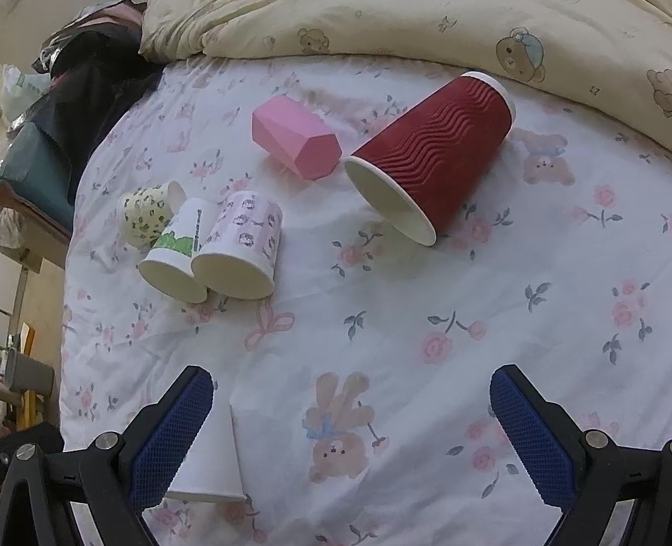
The surface at (264, 372) and the surface at (285, 486) sit about 9.0 cm from each other.
The scene depth at the surface at (117, 447) is 6.6 cm.
From the lens, the surface at (296, 529) is about 18.1 cm away.
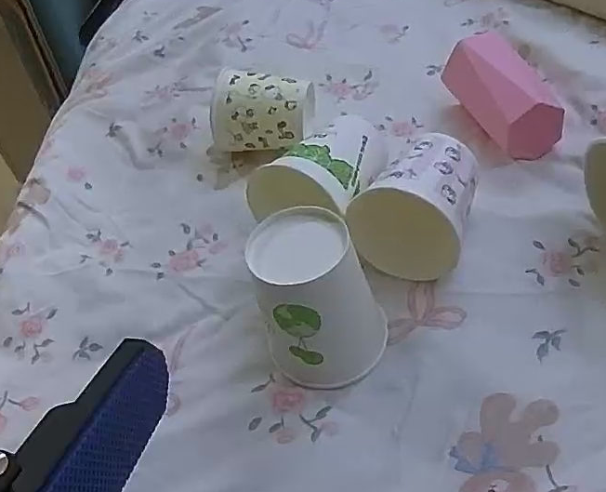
The surface at (383, 356) and the surface at (4, 122) sit about 94.0 cm from each other.
The scene depth at the surface at (296, 63) is 53.9 cm.
From the lens, the surface at (597, 415) is about 24.9 cm away.
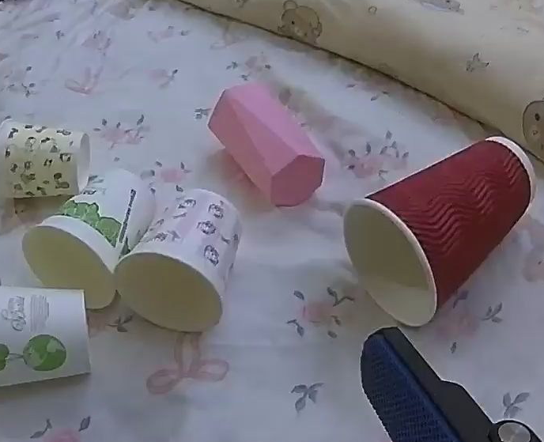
The surface at (40, 229) and the surface at (527, 258) sit about 33.2 cm from each other.
The scene depth at the surface at (114, 400) is 26.8 cm.
From the lens, the surface at (518, 245) is about 32.8 cm away.
